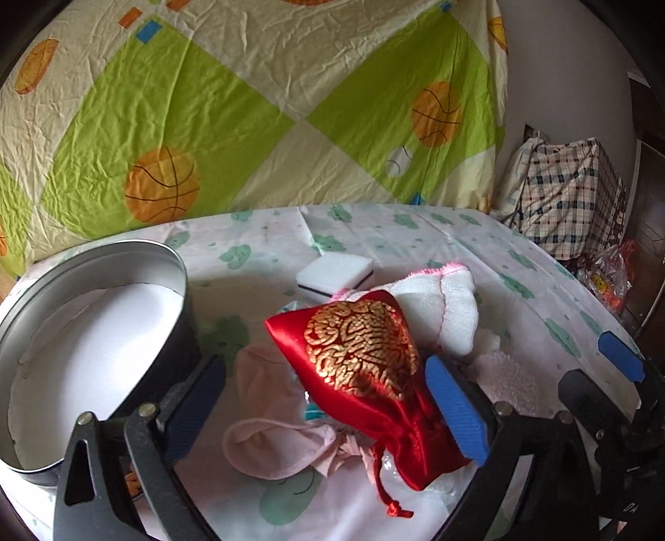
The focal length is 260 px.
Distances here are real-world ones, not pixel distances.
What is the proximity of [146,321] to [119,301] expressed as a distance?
6.3 cm

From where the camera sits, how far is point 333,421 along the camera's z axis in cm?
13.0

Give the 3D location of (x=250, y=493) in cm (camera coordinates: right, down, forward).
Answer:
(-4.3, 12.1, 10.6)

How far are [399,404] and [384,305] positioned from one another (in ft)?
0.206

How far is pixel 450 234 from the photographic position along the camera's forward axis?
409 mm

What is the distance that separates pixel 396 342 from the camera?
0.404ft

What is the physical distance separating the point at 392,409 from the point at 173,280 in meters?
0.229

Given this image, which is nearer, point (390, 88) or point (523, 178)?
point (390, 88)

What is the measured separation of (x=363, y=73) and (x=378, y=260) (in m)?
0.336

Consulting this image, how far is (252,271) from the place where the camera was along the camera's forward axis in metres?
0.291

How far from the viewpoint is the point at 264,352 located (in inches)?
6.69

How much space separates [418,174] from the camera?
486mm

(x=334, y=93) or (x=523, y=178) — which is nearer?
(x=334, y=93)

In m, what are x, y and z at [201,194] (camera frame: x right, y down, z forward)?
(-0.218, -0.158, 0.391)

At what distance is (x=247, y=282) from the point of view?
27.2 centimetres

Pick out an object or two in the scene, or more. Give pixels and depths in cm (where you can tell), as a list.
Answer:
- white sponge (335, 273): 23.8 cm
- red satin pouch (362, 354): 11.0 cm
- round metal tin (83, 333)
- white towel (441, 308): 16.2 cm
- pale pink cloth (283, 441): 12.3 cm

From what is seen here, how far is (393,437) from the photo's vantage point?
3.65 inches

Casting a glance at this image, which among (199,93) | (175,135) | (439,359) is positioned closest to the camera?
(439,359)
